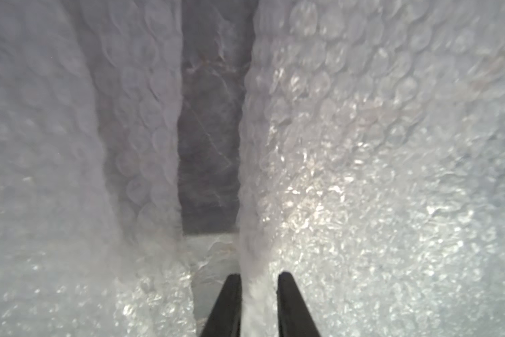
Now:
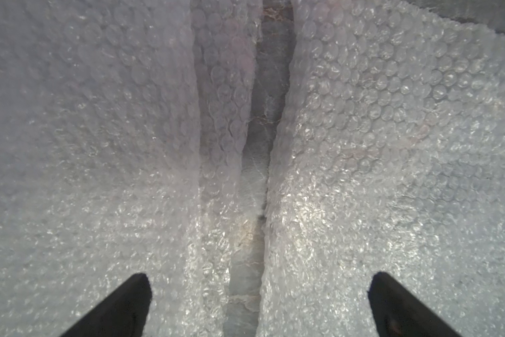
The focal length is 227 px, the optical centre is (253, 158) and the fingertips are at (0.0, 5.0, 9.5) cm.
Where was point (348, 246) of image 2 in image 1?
[363, 250]
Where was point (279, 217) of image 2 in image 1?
[258, 227]
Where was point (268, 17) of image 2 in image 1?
out of view
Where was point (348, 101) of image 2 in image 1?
[372, 17]
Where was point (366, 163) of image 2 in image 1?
[400, 130]
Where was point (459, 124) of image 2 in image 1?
out of view
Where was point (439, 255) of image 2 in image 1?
[493, 252]
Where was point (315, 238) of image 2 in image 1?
[315, 249]
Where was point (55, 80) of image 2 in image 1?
out of view
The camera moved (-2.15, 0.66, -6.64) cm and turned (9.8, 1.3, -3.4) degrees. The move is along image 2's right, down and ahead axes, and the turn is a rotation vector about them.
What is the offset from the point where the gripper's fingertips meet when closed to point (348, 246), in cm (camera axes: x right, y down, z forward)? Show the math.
In image 1: (363, 250)
Lens distortion: small
With the camera's turn undone = (363, 250) rotated by (-9.8, -1.3, 3.4) degrees = (359, 305)
Parallax in y = 305 − 246 = 59 px
Pixels from centre = 305 − 158 = 147 px
Depth = (focal length × move down − pixels from centre × move ahead) ÷ parallax = (227 × 0.66 − 147 × (-6.64)) ÷ 59 = (149.82 − (-976.08)) ÷ 59 = 1125.9 ÷ 59 = 19.1 cm
Right of the camera ≈ 8.0 cm
Down from the camera ≈ 6.9 cm
Offset = (right, down, depth) − fingertips = (8.0, 6.9, 19.1) − (0.0, 5.0, 9.5) = (8.0, 1.9, 9.6) cm
Between the fingers? no
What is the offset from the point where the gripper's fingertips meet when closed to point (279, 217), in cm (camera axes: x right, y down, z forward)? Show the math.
In image 1: (258, 227)
Lens distortion: small
With the camera's turn undone = (258, 227) rotated by (-9.8, -1.3, 3.4) degrees = (247, 272)
Parallax in y = 272 − 217 = 55 px
Pixels from centre = 272 − 158 = 114 px
Depth = (focal length × move down − pixels from centre × move ahead) ÷ parallax = (227 × 0.66 − 114 × (-6.64)) ÷ 55 = (149.82 − (-756.96)) ÷ 55 = 906.78 ÷ 55 = 16.5 cm
Right of the camera ≈ 1.9 cm
Down from the camera ≈ 4.0 cm
Offset = (right, down, depth) − fingertips = (1.9, 4.0, 16.5) − (0.0, 5.0, 9.5) = (1.9, -1.0, 7.0) cm
Between the fingers? no
